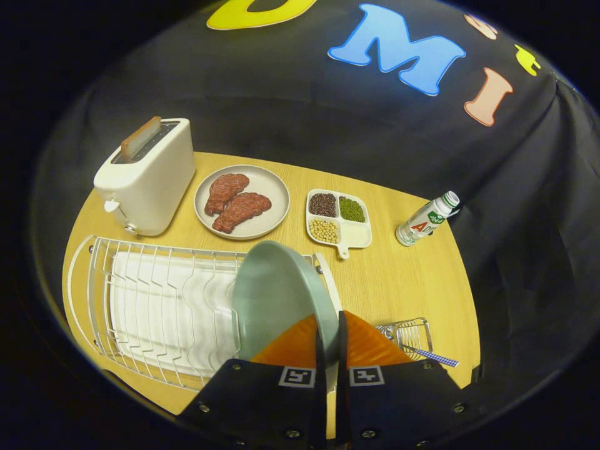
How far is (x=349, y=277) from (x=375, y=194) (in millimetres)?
330

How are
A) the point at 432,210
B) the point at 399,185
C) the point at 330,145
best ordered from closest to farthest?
the point at 432,210
the point at 330,145
the point at 399,185

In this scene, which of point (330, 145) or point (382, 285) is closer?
point (382, 285)

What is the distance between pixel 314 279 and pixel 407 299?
36.4 cm

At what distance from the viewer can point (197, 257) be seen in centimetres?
33.2

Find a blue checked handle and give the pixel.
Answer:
[436,357]

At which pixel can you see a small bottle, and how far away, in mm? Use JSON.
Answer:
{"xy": [427, 219], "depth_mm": 391}

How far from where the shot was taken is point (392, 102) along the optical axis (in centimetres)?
43.3

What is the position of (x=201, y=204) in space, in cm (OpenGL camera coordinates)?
(-21.2, 5.2, -40.1)

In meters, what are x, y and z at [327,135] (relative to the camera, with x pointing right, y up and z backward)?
(0.070, 0.304, -0.552)

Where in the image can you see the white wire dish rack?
[148,300]

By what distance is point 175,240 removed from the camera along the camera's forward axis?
0.352 metres

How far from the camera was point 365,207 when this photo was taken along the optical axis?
502mm

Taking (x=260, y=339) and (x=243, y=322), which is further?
(x=243, y=322)

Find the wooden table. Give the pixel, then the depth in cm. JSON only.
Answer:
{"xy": [405, 281], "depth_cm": 40.8}

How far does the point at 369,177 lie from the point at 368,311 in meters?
0.537

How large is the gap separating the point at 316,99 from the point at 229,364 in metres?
0.588

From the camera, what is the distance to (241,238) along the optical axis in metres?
0.374

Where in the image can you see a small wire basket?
[408, 331]

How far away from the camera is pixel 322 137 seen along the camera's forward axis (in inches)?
21.96

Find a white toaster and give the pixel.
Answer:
[145,178]

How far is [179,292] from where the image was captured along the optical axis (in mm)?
283

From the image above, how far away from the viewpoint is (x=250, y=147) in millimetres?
573
